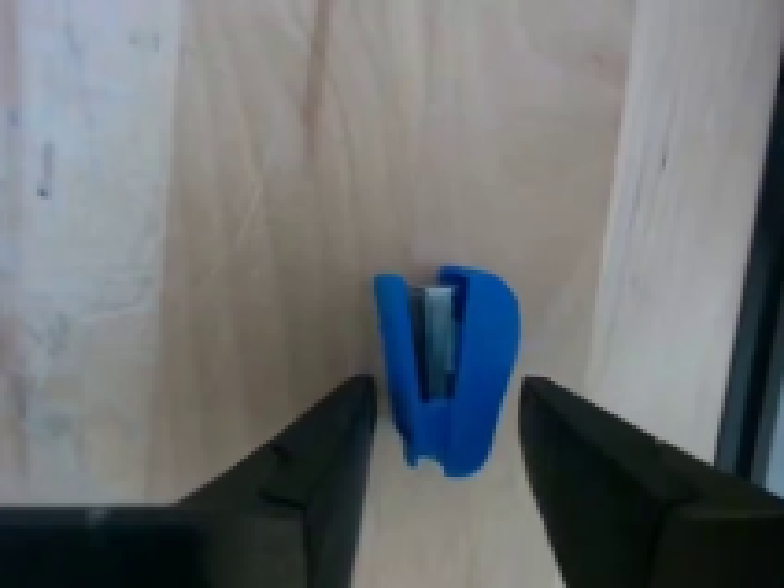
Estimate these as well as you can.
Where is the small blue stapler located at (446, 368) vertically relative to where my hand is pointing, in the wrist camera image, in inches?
Up by 0.7 in.
